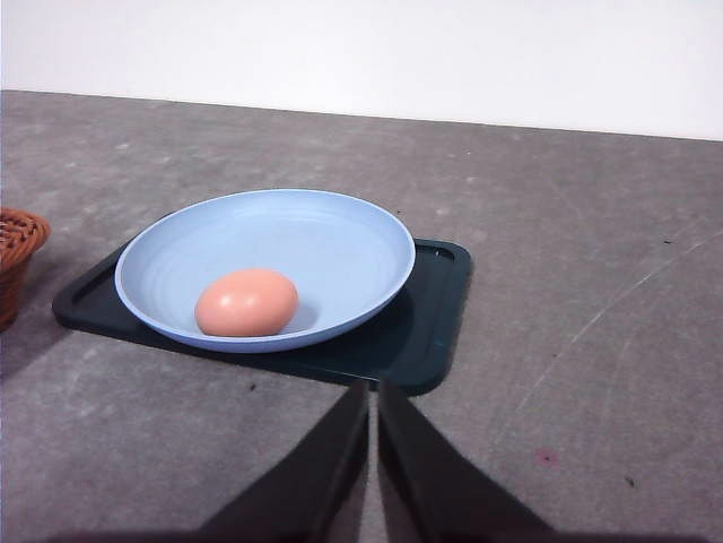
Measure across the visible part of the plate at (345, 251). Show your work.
Real size ≈ 18.8 cm
Opposite edges: (116, 283), (414, 258)
Size in the image = √((414 − 116)² + (283 − 258)²) = 299 px
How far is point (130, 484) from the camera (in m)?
0.24
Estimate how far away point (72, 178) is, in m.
0.55
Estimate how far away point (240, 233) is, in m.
0.41
